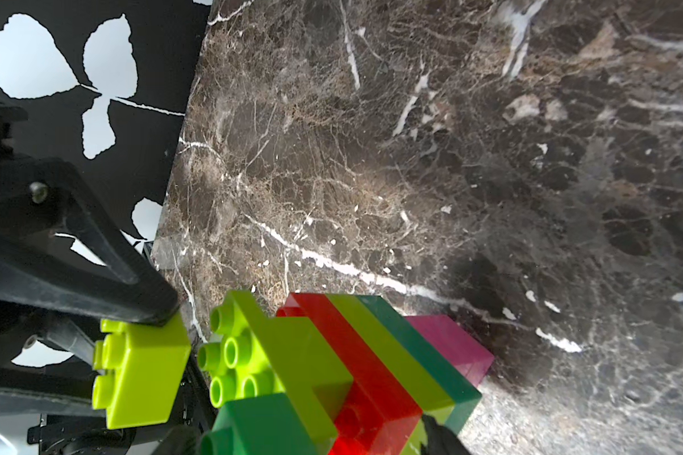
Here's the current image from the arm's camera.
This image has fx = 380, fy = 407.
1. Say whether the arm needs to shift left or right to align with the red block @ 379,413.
right
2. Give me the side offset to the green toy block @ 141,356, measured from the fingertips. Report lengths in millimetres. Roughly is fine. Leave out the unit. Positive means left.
+51
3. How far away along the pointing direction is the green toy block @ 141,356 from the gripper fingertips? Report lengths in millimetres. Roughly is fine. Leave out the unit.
25
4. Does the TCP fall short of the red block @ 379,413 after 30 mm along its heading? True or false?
False.
